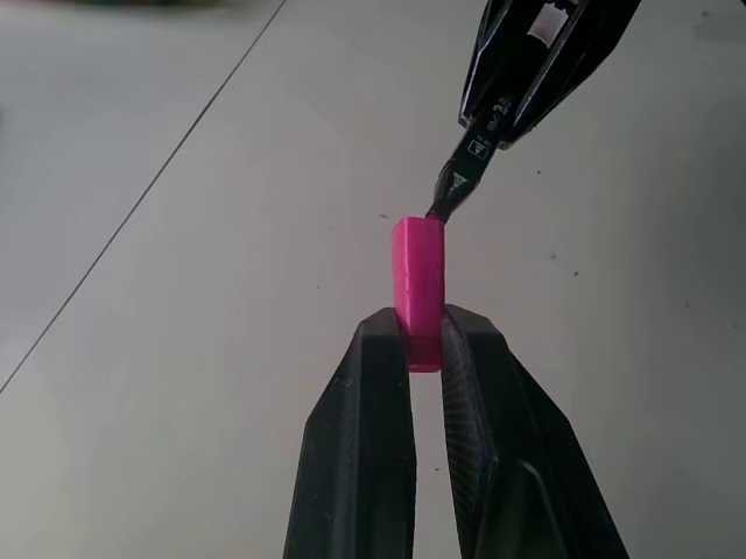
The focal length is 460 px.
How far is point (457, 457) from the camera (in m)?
0.077
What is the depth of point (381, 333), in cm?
8.1
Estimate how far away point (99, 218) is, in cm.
22.0
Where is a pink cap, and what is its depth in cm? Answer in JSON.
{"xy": [417, 238], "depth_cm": 10.2}
